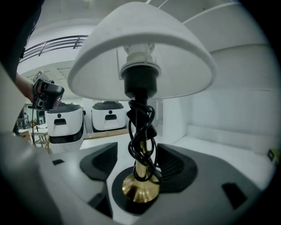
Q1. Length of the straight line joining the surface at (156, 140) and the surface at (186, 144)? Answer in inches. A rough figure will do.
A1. 6 in

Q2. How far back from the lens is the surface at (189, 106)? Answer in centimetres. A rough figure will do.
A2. 37 cm

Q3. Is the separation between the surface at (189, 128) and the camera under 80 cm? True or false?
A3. true

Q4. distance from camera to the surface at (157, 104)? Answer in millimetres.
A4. 586 mm

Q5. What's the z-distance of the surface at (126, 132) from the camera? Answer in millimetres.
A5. 735 mm

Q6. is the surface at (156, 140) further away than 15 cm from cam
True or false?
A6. true

